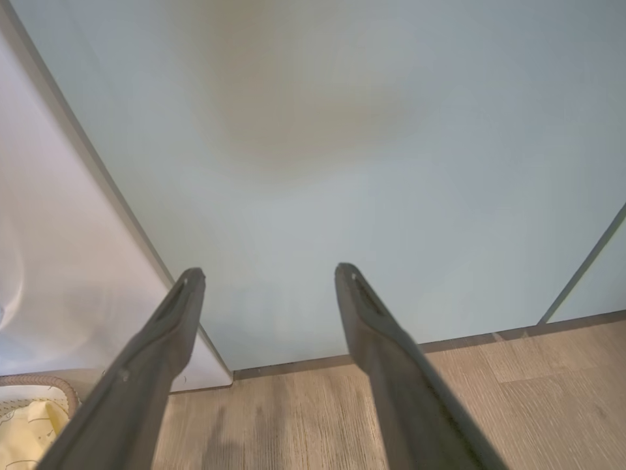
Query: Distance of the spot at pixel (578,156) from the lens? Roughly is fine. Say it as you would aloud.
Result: twenty-five centimetres
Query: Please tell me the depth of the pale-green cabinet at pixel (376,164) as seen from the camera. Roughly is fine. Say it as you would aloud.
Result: twenty-two centimetres
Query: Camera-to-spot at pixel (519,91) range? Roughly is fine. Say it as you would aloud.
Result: twenty-one centimetres
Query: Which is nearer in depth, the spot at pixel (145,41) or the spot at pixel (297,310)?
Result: the spot at pixel (145,41)
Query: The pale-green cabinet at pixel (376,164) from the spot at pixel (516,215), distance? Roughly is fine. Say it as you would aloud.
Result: fifteen centimetres
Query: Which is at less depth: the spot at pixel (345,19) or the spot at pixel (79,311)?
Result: the spot at pixel (345,19)
